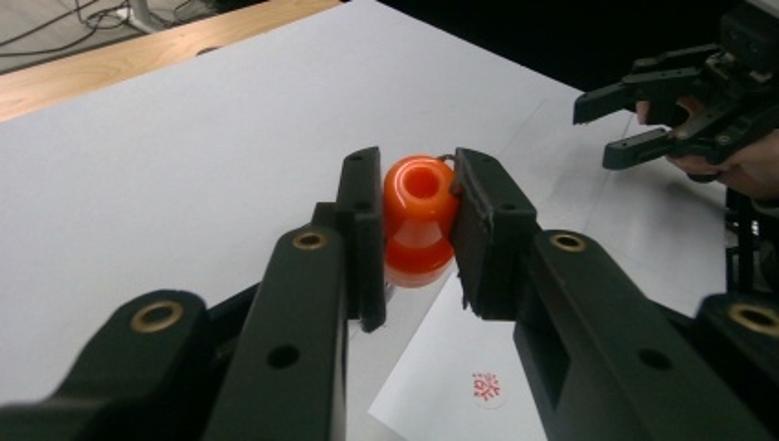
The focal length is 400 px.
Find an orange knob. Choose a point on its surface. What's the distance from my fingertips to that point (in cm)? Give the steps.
Where the fingertips would meet: pixel (407, 203), depth ≈ 10.8 cm
Orange knob: pixel (419, 203), depth ≈ 10.1 cm
Ahead = object depth - fingertip depth = 10.1 - 10.8 = -0.7 cm
Right of the fingertips ≈ 0.3 cm
Down from the fingertips ≈ 0.0 cm
Straight-line distance = √(ahead² + right² + down²) = √((-0.7)² + 0.3² + 0.0²) = 0.8 cm
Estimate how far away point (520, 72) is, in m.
0.489
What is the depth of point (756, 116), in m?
0.257
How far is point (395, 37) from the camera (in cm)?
49.2
